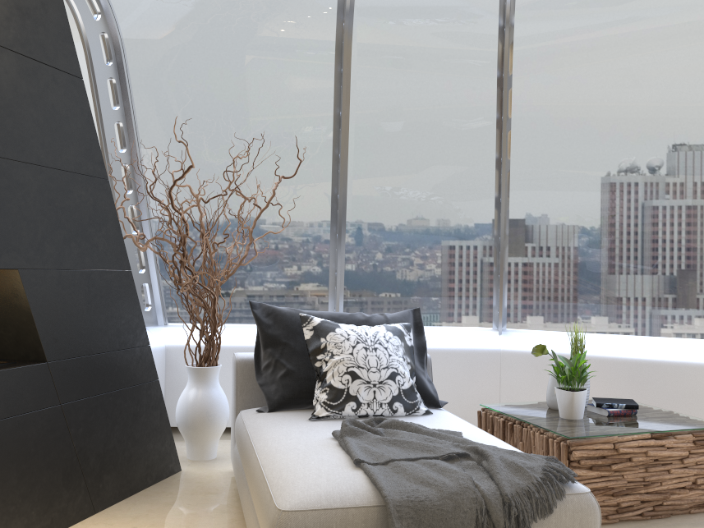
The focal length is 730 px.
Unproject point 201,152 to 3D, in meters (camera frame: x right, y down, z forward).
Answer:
(-1.09, -0.81, 5.31)

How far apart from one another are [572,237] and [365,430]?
2.88 metres

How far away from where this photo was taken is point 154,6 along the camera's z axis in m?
4.95

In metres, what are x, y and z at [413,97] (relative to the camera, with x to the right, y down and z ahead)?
(0.45, -1.21, 5.25)

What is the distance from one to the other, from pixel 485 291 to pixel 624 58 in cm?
197

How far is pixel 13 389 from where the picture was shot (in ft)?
9.71

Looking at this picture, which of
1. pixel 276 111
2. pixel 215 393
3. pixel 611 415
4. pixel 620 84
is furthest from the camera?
pixel 276 111

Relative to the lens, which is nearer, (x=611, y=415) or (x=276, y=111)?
(x=611, y=415)

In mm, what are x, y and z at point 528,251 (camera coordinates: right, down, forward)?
(1339, -93, 5499)

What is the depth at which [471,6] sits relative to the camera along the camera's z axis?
4.98 meters

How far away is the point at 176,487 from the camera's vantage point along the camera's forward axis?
12.9 feet

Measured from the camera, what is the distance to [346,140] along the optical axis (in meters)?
5.30

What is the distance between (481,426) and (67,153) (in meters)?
2.62

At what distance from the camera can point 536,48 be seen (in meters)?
5.06

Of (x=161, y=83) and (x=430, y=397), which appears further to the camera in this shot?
(x=161, y=83)

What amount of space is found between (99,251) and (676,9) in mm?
3755

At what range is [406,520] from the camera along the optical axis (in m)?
2.31

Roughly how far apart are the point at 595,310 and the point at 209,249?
285 centimetres

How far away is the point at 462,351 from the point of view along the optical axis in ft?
17.2

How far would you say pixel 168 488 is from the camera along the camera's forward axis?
12.8 ft

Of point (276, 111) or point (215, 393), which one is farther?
point (276, 111)

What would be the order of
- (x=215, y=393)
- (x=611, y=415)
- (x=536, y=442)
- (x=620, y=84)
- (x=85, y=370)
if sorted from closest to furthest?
1. (x=85, y=370)
2. (x=536, y=442)
3. (x=611, y=415)
4. (x=215, y=393)
5. (x=620, y=84)

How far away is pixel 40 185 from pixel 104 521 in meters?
1.56
